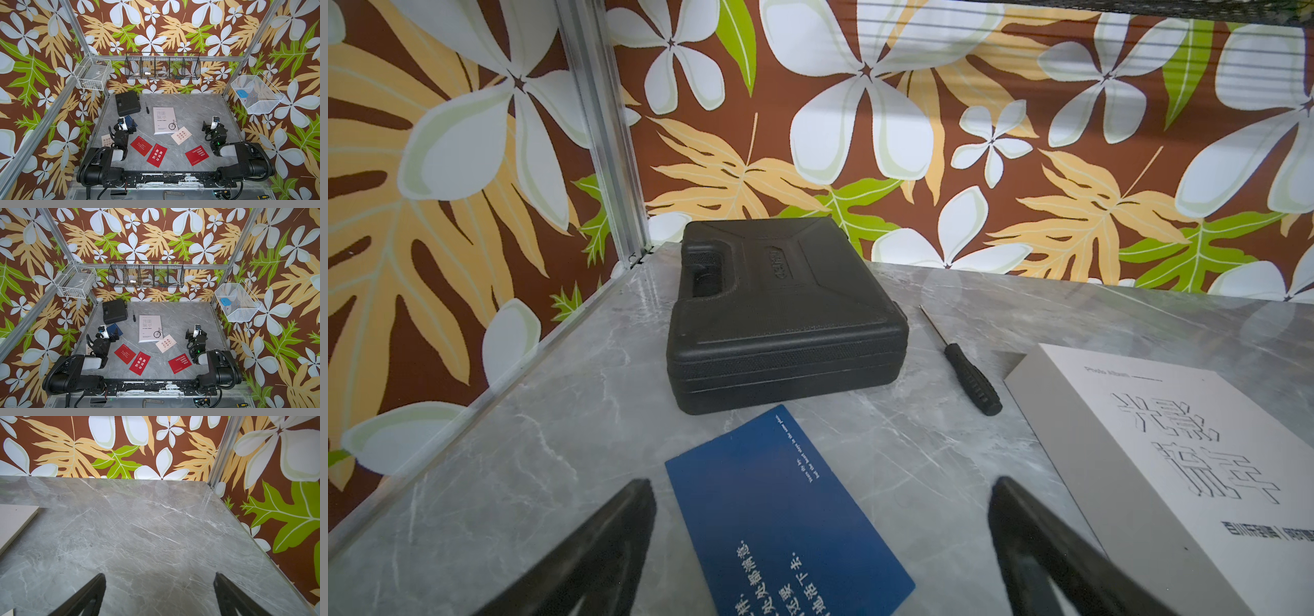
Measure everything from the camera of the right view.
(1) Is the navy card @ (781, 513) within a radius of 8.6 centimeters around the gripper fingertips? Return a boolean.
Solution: False
